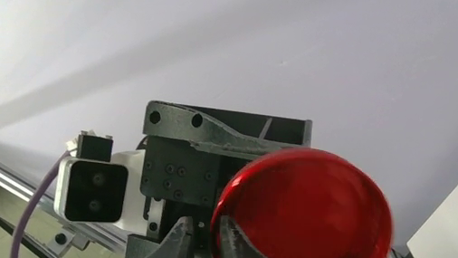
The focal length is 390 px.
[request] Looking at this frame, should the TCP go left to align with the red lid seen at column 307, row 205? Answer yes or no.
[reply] no
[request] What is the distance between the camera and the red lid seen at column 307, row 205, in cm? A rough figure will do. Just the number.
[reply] 16
